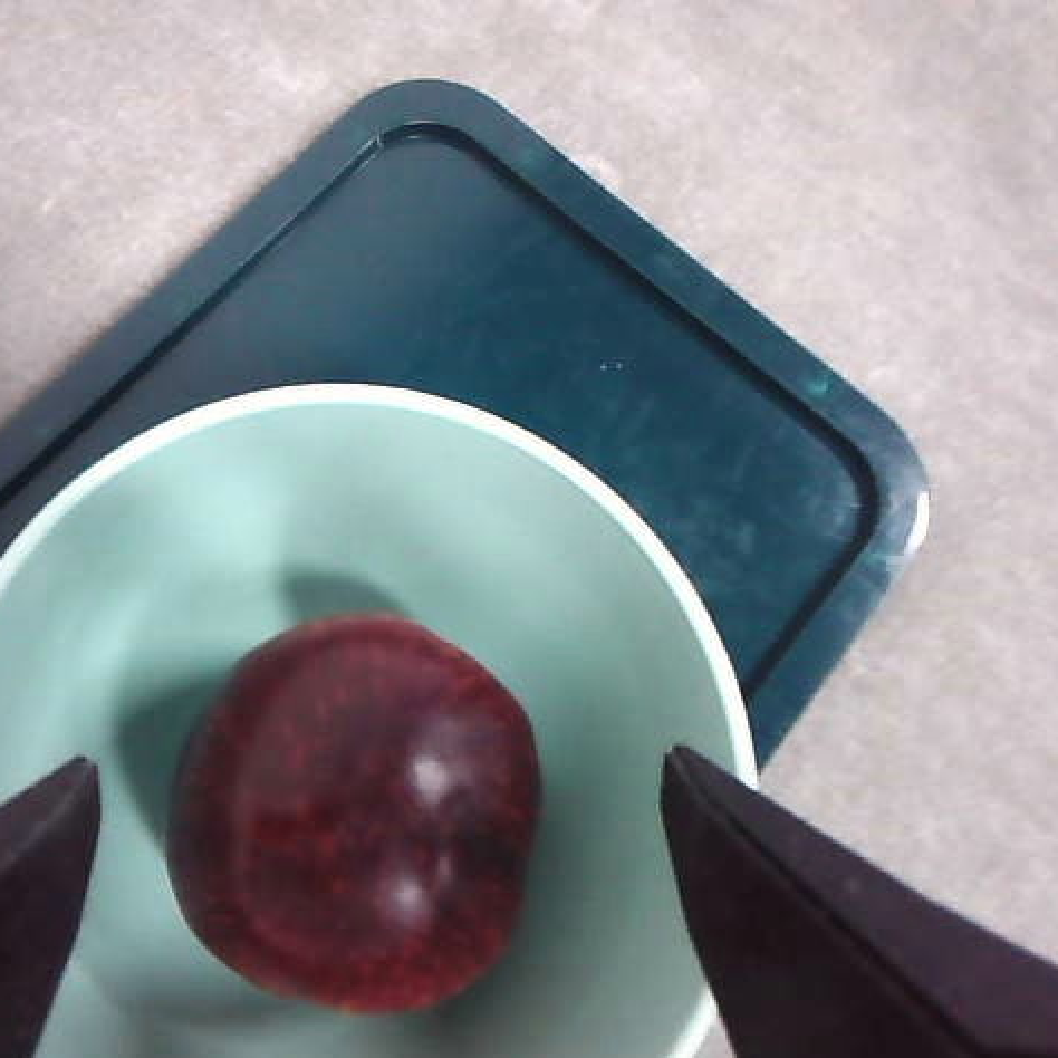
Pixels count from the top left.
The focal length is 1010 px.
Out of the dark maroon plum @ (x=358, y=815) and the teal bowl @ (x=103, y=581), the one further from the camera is the teal bowl.
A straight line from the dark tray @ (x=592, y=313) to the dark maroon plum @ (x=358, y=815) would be 0.14 meters long.
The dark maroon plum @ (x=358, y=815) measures 0.06 meters across.
